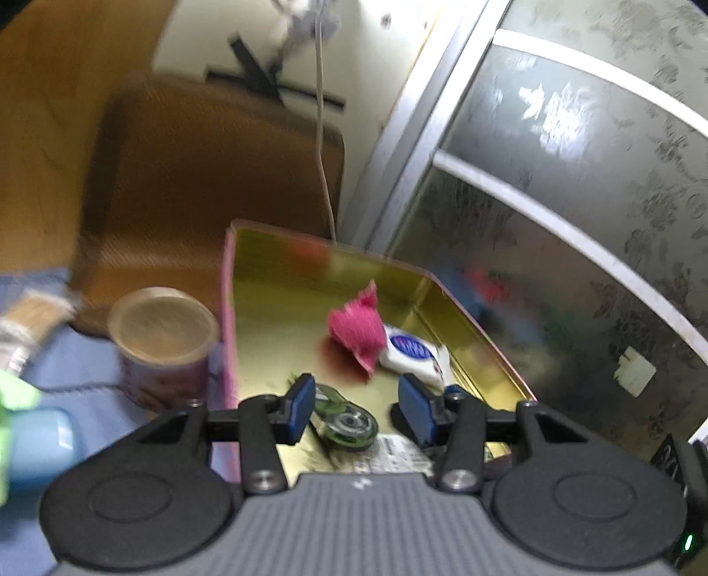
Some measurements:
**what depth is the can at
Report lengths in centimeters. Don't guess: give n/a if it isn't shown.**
Approximately 19.4 cm

